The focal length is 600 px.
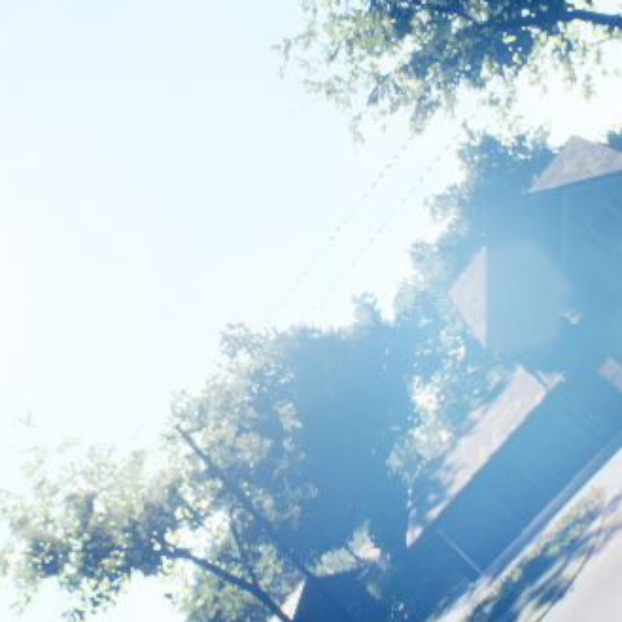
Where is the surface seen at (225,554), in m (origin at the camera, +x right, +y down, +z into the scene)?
(-7.18, 21.58, 55.63)

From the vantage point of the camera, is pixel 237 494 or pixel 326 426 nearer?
pixel 237 494

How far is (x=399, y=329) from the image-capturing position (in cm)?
6158

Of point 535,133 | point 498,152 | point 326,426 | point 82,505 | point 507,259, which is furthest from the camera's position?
point 535,133

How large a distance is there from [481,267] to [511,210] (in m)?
5.32

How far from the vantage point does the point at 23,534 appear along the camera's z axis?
93.2 ft

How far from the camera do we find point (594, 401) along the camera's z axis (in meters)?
27.0

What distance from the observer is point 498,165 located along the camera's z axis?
69364mm

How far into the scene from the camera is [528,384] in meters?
29.4

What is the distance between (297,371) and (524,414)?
32.7m

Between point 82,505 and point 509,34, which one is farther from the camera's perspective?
point 82,505

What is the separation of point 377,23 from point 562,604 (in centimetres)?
1760

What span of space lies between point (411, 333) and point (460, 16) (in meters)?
42.9

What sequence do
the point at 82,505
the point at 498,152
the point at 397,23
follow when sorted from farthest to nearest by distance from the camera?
the point at 498,152 → the point at 82,505 → the point at 397,23

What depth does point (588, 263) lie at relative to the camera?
84.8 feet

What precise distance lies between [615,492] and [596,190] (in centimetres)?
1339

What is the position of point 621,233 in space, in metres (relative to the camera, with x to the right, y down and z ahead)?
(18.97, -4.74, 34.89)

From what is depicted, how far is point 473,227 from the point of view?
225 ft

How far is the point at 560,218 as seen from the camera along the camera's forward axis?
2576 cm

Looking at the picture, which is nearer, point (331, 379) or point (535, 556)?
point (535, 556)

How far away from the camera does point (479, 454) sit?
96.6 feet

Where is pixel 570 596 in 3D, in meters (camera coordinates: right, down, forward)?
(6.62, 7.21, 14.97)

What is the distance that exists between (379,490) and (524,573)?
36843mm
